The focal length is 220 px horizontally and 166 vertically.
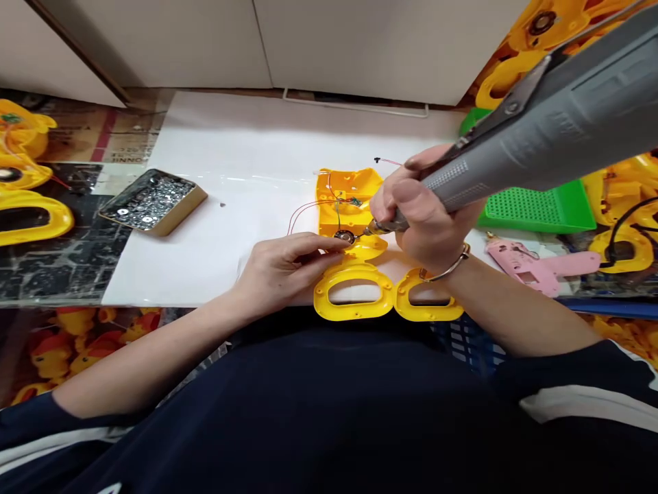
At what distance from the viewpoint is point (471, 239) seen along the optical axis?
0.285m

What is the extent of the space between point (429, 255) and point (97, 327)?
1.138 m

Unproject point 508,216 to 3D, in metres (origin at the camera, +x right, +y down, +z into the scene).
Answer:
(0.244, -0.054, 0.287)

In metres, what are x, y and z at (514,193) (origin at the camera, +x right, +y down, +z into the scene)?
(0.263, -0.100, 0.300)

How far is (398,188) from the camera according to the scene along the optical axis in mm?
119

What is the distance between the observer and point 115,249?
26.1cm

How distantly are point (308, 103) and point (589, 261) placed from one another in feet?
1.583

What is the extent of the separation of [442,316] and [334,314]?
0.119 m

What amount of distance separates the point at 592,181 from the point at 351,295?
1.198 ft

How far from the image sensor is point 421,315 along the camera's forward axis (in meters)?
0.232

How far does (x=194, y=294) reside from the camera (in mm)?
244

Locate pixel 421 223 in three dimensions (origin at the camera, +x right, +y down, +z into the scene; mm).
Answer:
(54, -18, 126)

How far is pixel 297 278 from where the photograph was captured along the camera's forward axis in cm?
19.8

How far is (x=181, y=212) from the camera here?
0.266 metres

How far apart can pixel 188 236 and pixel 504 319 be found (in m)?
0.345

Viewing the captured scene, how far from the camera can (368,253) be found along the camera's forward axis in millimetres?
254

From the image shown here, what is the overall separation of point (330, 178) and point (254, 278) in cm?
16.0

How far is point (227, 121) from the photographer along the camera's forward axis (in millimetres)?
328
